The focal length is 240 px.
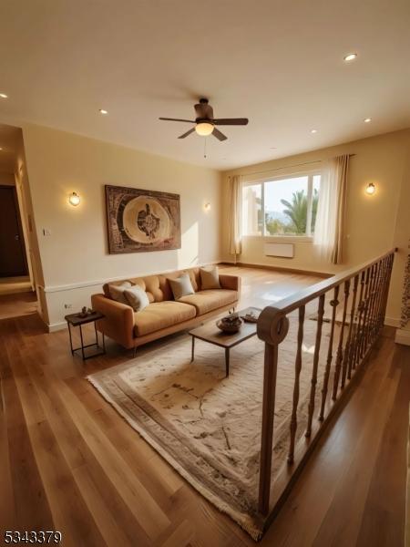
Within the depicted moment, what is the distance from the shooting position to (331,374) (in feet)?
7.60

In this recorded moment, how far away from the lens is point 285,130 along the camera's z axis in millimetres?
4223

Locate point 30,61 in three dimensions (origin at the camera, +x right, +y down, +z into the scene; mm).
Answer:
(-1651, -2005, 2277)

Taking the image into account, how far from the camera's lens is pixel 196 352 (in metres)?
2.83

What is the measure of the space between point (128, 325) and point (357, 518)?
2.21 meters

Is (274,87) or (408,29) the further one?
(274,87)

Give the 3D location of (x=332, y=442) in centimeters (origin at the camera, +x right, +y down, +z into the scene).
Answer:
(86, 114, 163)

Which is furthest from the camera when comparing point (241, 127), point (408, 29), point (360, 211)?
point (360, 211)

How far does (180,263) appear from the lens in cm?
609

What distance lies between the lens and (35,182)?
3.53 metres

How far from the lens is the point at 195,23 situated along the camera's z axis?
1925 mm

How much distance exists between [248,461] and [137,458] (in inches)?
27.7

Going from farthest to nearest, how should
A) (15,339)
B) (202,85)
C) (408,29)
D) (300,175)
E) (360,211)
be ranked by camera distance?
1. (300,175)
2. (360,211)
3. (15,339)
4. (202,85)
5. (408,29)

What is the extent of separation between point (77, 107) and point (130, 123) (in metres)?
0.76

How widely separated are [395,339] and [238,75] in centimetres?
359

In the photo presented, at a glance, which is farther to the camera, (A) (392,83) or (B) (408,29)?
(A) (392,83)

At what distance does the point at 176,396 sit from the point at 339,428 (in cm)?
128

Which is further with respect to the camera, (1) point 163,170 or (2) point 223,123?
(1) point 163,170

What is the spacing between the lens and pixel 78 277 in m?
4.15

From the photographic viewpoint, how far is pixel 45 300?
12.2 feet

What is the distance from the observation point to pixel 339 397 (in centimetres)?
193

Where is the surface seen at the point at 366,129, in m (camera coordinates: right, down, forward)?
(2.90, -2.59, 4.32)

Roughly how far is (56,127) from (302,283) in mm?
5474
